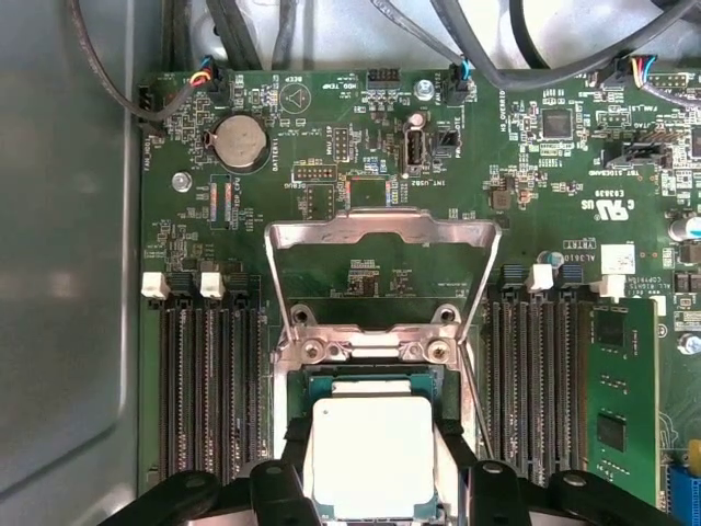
Q: Work out how far the small flat square cpu near <372, 459> is from the camera's viewpoint. I need it in inches.
A: 6.0
Q: Work out how far the spot at pixel <99, 261> is from the camera's viewpoint. I need it in inches.
A: 5.8
Q: Work out how far the spot at pixel <203, 117> is from the camera's viewpoint. I need it in inches.
A: 6.7
Q: Work out how far the spot at pixel <540, 159> is from the camera's viewpoint. I need it in inches.
A: 6.6
Q: Work out how far the spot at pixel <168, 264> is from the camera's viewpoint. I need it in inches.
A: 6.6
Q: Work out how far the spot at pixel <455, 424> is from the camera's viewpoint. I need it in inches.
A: 5.9
